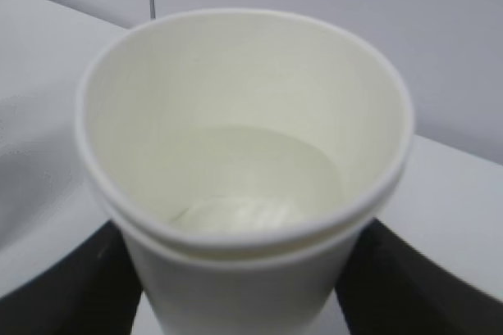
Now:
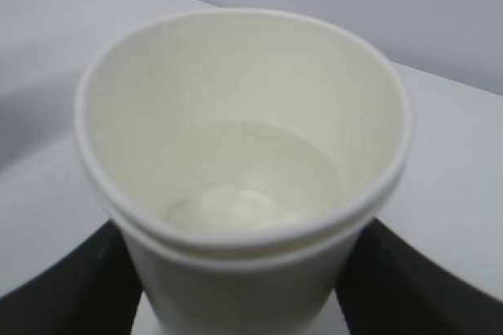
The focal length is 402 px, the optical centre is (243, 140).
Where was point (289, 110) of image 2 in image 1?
[247, 222]
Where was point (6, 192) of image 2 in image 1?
[5, 265]
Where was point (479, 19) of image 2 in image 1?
[437, 70]
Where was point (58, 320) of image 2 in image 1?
on the gripper
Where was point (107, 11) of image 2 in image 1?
[93, 55]
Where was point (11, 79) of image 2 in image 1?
[3, 139]
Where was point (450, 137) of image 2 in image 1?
[408, 189]
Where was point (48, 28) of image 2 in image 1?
[37, 78]
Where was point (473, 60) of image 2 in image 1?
[434, 105]
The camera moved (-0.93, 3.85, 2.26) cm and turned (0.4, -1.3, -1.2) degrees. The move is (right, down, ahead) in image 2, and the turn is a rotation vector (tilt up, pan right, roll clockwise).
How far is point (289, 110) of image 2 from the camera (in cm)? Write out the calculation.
Same point in image 1: (247, 222)
Lens distortion: small
Corrected for the turn = (247, 222) rotated by (-0.4, 1.3, 1.2) degrees = (254, 225)
Disparity in y = 225 - 110 = 115 px
Pixels from centre = 225 - 140 = 85 px
Depth = (focal length * move down - pixels from centre * move ahead) / disparity = (402 * 3.85 - 85 * 2.26) / 115 = (1547.7 - 192.1) / 115 = 1355.6 / 115 = 11.8 cm
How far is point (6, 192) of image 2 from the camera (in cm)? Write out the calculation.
Same point in image 1: (5, 265)
Lens distortion: small
Corrected for the turn = (5, 265) rotated by (-0.4, 1.3, 1.2) degrees = (14, 262)
Disparity in y = 262 - 192 = 70 px
Pixels from centre = 262 - 140 = 122 px
Depth = (focal length * move down - pixels from centre * move ahead) / disparity = (402 * 3.85 - 122 * 2.26) / 70 = (1547.7 - 275.72) / 70 = 1271.98 / 70 = 18.2 cm
